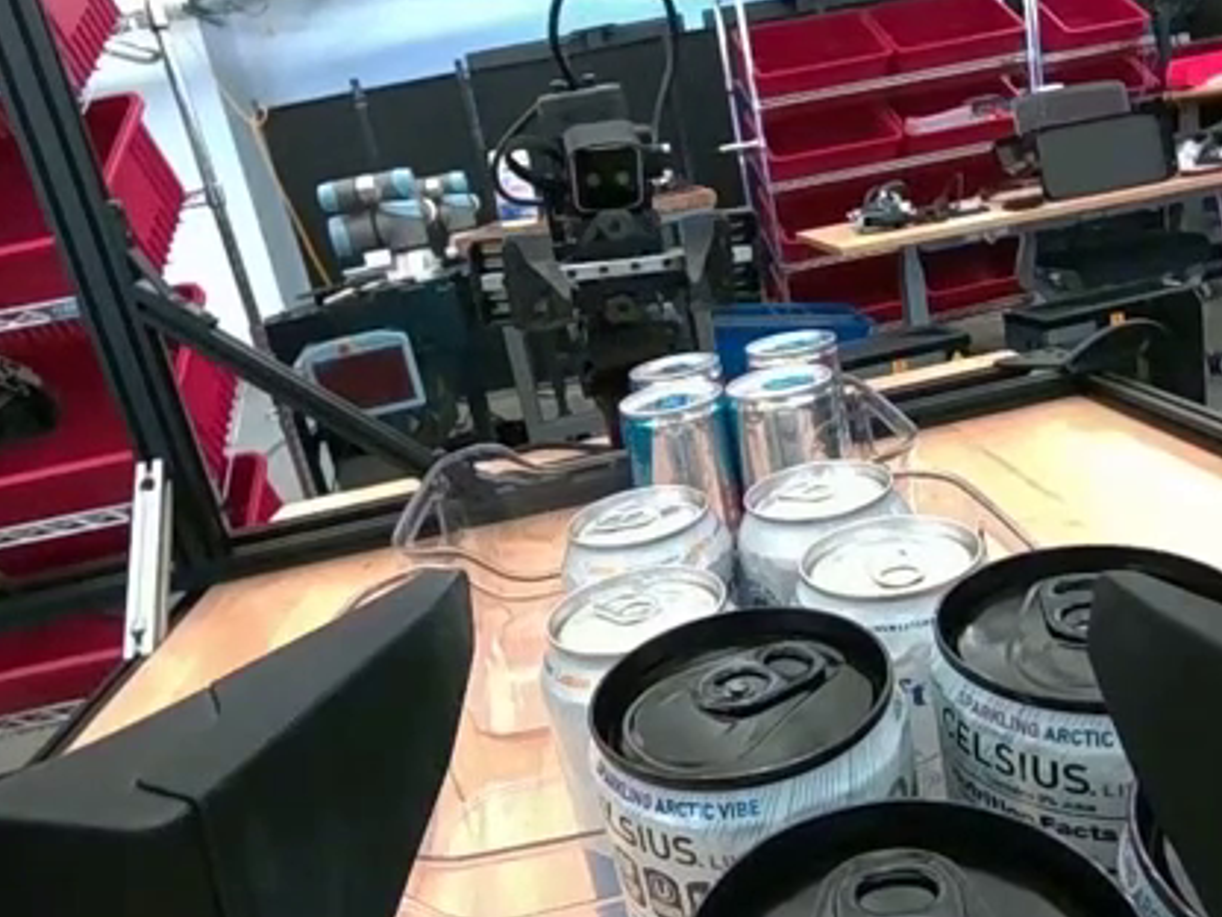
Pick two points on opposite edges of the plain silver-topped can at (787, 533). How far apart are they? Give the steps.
Real size: about 6.3 cm
Opposite edges: (739, 573), (871, 465)
Size in the image = sqrt((871 - 739)^2 + (573 - 465)^2) = 171 px
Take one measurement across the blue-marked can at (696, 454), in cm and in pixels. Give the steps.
Real size: about 5.0 cm
Opposite edges: (632, 464), (731, 450)
Size in the image = sqrt((731 - 632)^2 + (464 - 450)^2) = 100 px
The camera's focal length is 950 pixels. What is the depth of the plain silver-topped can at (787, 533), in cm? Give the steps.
Distance = focal length * real size / size in the image = 950 * 6.3 / 171 = 35.0 cm
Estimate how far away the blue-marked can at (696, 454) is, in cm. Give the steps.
Distance = focal length * real size / size in the image = 950 * 5.0 / 100 = 47.5 cm
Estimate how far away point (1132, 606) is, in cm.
9.8
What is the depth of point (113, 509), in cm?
165.8
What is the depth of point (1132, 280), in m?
2.95
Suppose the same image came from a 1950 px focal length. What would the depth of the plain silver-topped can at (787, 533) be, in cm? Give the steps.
Distance = focal length * real size / size in the image = 1950 * 6.3 / 171 = 71.8 cm
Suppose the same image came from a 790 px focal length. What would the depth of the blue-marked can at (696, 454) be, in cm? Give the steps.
Distance = focal length * real size / size in the image = 790 * 5.0 / 100 = 39.5 cm
